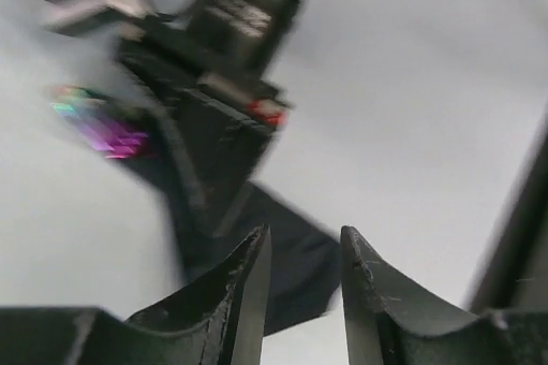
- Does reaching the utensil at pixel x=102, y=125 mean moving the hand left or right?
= left
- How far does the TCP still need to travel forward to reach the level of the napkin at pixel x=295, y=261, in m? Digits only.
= 0.069
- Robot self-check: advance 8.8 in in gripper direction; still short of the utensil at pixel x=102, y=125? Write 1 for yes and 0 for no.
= 0
